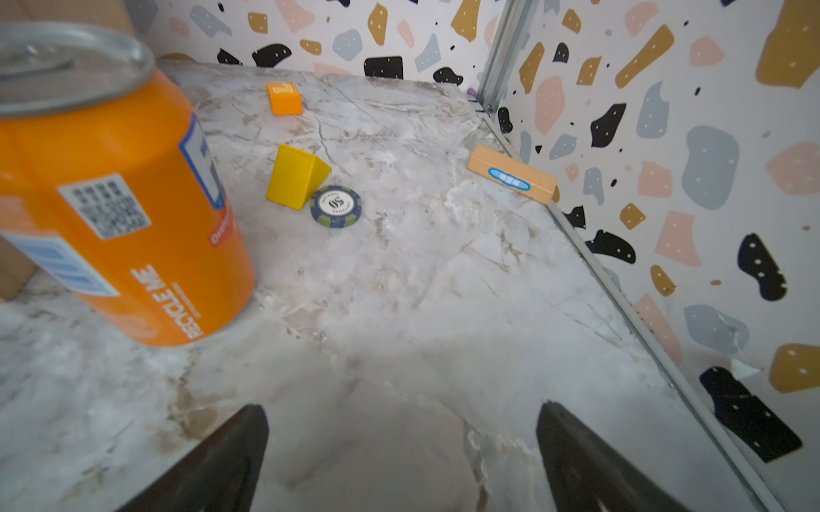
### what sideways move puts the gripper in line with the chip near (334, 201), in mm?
Around 58 millimeters left.

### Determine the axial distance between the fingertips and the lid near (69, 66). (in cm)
3.2 centimeters along the approach axis.

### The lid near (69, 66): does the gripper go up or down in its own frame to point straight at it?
In the gripper frame, the vertical direction toward the lid near (69, 66) is up.

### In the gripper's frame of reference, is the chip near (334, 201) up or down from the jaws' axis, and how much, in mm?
The gripper's vertical error to the chip near (334, 201), expressed in its own frame, is 21 millimeters up.

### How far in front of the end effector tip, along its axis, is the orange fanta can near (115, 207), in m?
About 0.019 meters.

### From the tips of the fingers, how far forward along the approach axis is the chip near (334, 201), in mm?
Approx. 159 millimeters.

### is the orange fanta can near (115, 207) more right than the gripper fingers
No

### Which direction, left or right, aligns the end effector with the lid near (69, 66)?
From what I can see, left.

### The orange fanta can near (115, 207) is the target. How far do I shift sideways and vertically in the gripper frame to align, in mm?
Move the gripper 87 millimeters left and 61 millimeters up.

